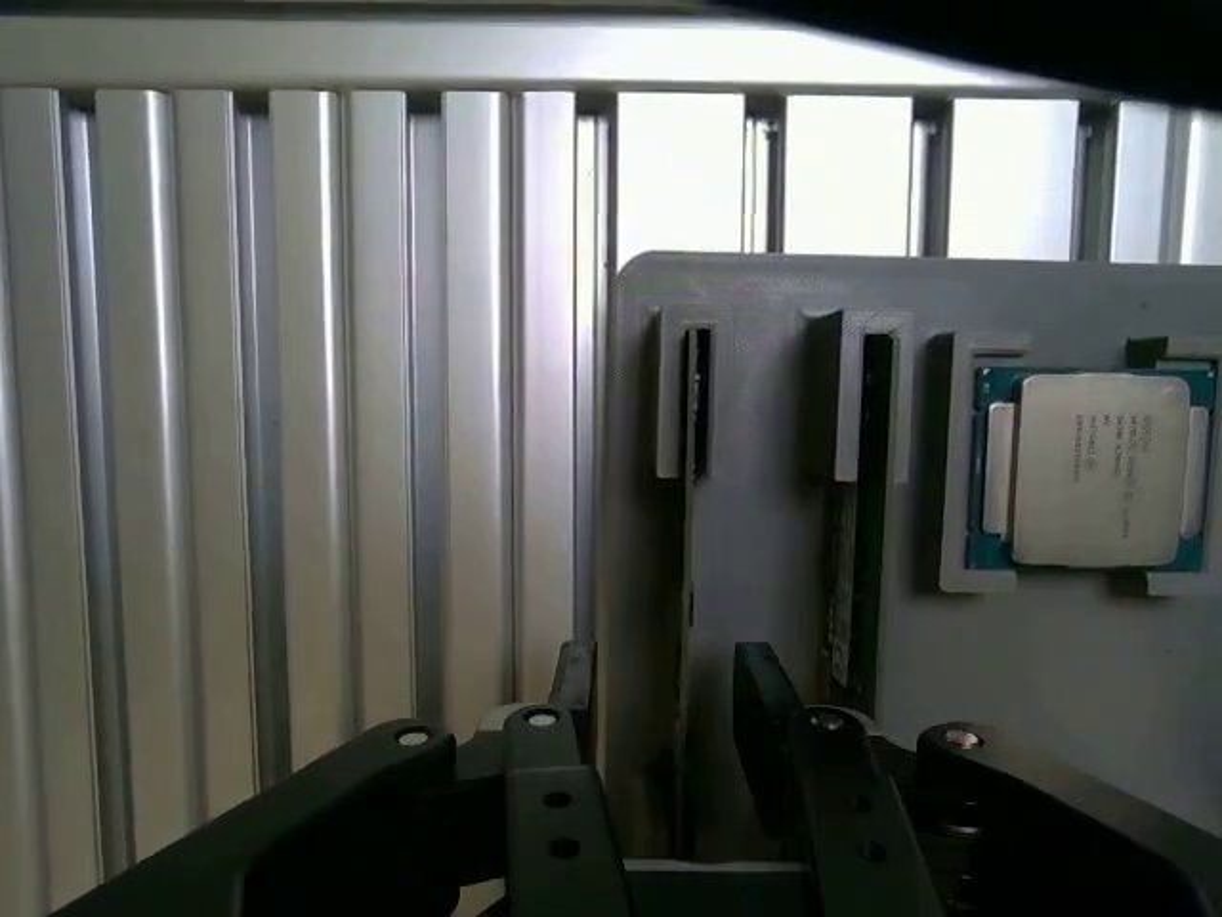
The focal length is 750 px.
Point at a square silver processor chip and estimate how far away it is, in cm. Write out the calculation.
Location: (1100, 453)
Edge pixels: (1097, 565), (1104, 372)
Size in the image = sqrt((1104 - 1097)**2 + (565 - 372)**2) = 193 px
Real size ~ 4.2 cm
Depth = focal length * real size / size in the image = 750 * 4.2 / 193 = 16.3 cm
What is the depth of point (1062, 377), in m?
0.161
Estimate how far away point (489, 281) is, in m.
0.180
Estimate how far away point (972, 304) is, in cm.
17.4
